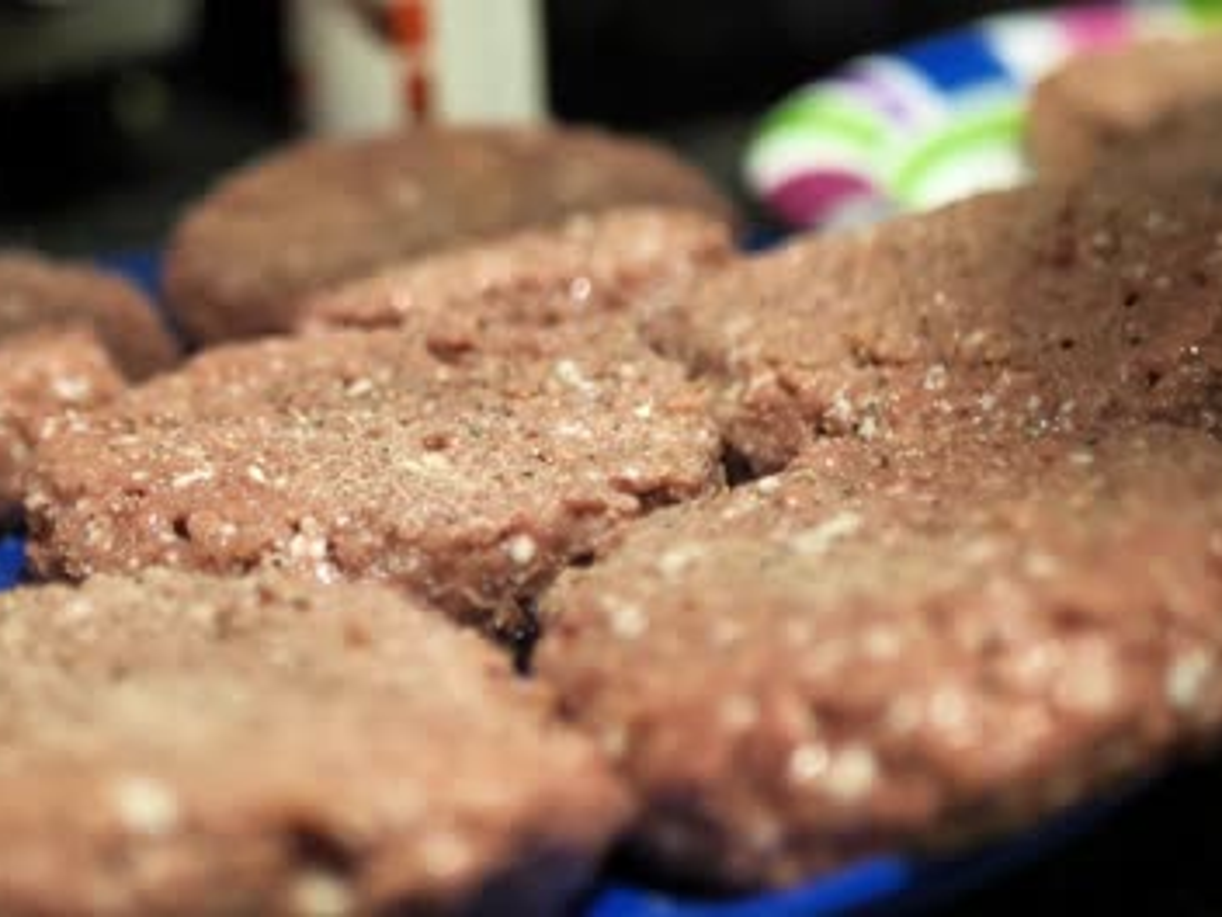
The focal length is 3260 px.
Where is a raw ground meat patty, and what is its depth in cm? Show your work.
Pixel: (383, 460)
Edges: (29, 494), (716, 439)
Apparent size = sqrt((716 - 29)^2 + (494 - 439)^2) = 689 px
Physical size: about 10.0 cm
Distance from the camera = focal length * physical size / apparent size = 3260 * 10.0 / 689 = 47.3 cm
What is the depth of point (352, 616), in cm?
42.3
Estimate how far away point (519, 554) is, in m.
0.453
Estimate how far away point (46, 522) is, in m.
0.477
